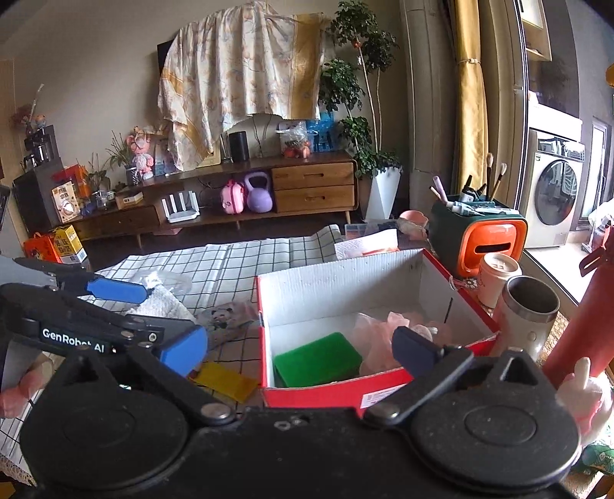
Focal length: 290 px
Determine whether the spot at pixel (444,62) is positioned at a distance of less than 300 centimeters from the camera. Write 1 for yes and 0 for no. 1
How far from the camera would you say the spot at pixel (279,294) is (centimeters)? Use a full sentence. The camera is separated from the spot at pixel (279,294) by 44.3 centimeters.
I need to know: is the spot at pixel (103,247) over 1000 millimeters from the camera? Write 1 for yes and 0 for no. 1
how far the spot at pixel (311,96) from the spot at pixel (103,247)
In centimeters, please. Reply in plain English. Straight-line distance, the spot at pixel (311,96) to the spot at pixel (103,247): 201.8 centimeters.
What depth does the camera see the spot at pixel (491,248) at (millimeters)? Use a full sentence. The distance between the lens and the spot at pixel (491,248) is 477 millimeters.
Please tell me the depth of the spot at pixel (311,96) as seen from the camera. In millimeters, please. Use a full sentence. The z-distance from the camera to the spot at pixel (311,96) is 1607 millimeters.
